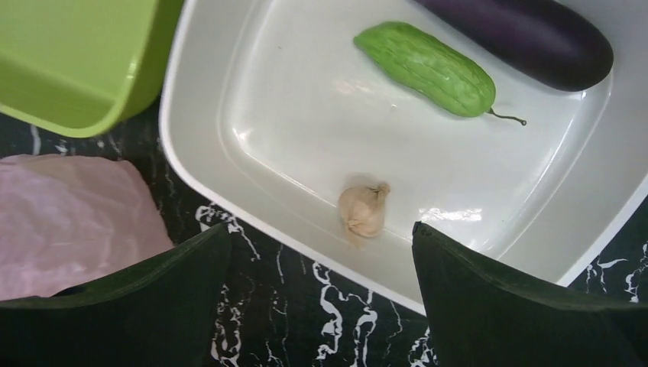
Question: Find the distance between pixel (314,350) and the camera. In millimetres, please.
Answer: That's 393 millimetres.

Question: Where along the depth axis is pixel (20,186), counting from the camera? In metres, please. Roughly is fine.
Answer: Approximately 0.24 metres.

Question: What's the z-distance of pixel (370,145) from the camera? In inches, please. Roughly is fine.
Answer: Estimated at 13 inches.

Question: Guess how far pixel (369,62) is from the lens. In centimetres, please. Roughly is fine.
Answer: Roughly 31 centimetres.

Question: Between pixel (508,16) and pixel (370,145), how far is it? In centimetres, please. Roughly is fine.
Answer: The distance is about 15 centimetres.

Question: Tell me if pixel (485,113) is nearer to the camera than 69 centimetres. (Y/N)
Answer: Y

